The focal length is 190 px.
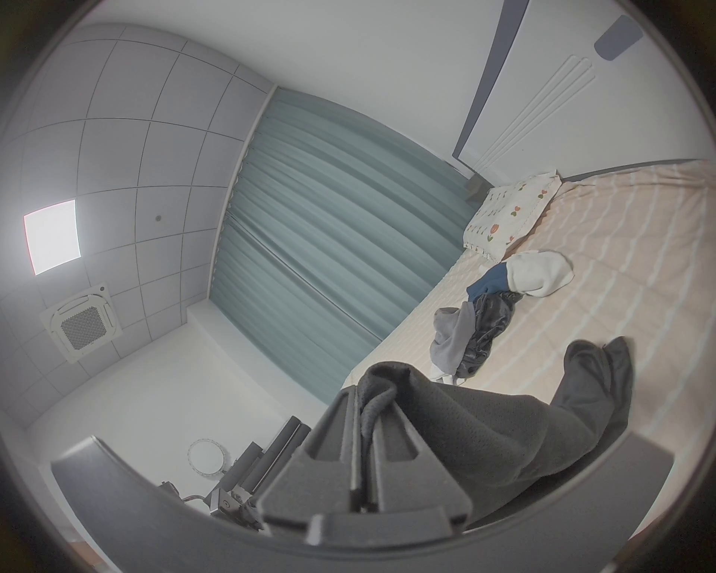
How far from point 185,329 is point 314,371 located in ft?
7.913

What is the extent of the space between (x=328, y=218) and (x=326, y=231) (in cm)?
12.2

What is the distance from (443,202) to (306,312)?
1847 millimetres

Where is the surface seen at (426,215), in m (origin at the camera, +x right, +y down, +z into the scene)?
(0.583, -0.604, 1.527)

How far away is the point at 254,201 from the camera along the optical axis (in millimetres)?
2017

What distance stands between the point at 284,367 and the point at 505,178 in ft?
10.893

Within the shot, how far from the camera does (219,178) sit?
180.1 cm

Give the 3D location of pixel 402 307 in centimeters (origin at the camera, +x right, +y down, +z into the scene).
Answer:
(44.5, 19.9, 184.7)

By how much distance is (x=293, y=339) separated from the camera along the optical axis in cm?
249.6

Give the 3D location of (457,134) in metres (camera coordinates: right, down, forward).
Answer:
(0.533, -0.806, 0.791)

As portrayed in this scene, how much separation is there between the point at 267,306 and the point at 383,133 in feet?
7.803

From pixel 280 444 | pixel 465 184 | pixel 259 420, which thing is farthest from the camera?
pixel 259 420

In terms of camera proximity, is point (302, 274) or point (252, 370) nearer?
point (302, 274)

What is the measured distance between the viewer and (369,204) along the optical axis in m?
1.643

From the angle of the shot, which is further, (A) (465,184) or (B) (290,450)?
(B) (290,450)

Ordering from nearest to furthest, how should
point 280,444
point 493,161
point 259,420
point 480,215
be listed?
point 493,161 → point 480,215 → point 280,444 → point 259,420

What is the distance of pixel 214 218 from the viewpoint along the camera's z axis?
2.133m

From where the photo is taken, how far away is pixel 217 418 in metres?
2.031

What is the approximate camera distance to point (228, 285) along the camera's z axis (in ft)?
8.616

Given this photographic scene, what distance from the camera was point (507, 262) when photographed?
0.412m

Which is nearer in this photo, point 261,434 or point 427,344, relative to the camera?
point 427,344

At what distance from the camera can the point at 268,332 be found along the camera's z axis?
8.607ft

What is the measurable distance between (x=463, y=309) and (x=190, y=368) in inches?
141.27
